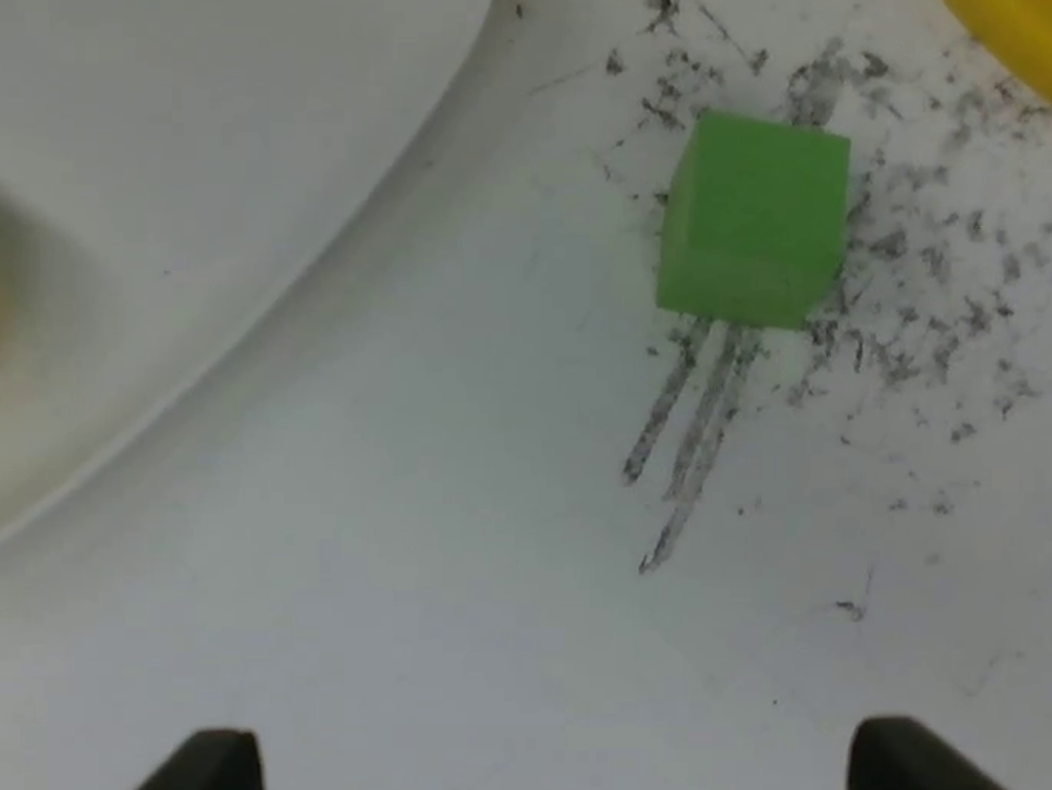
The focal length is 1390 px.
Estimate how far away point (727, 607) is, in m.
0.319
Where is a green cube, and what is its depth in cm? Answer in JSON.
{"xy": [756, 214], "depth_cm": 31.0}
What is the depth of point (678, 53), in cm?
36.1
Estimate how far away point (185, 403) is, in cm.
32.1
